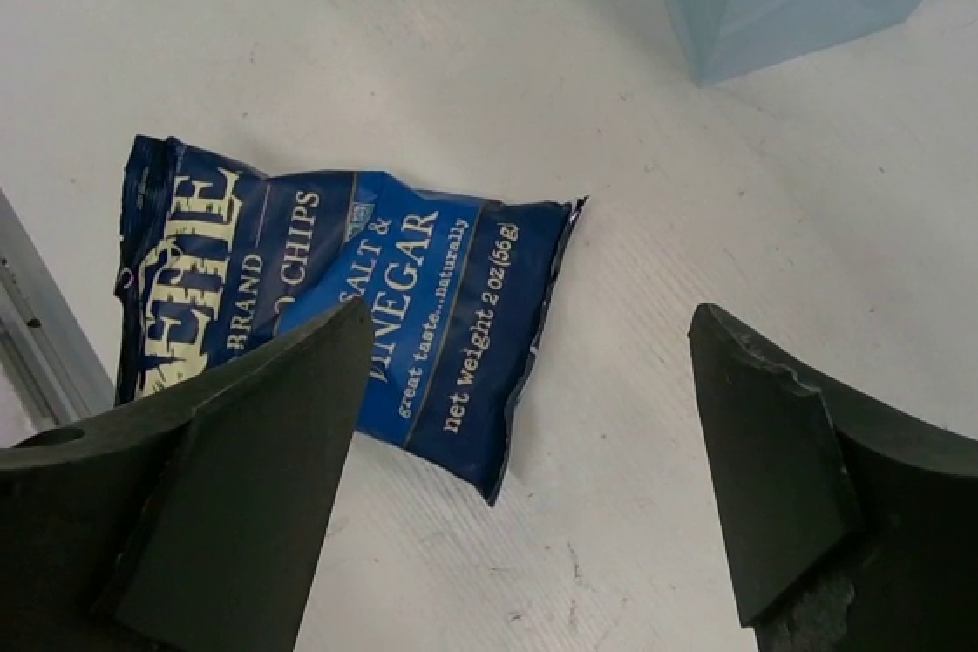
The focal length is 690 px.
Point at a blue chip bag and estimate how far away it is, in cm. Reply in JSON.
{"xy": [234, 255], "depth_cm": 29.2}
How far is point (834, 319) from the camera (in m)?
0.322
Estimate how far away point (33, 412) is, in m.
0.349
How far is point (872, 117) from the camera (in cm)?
33.7
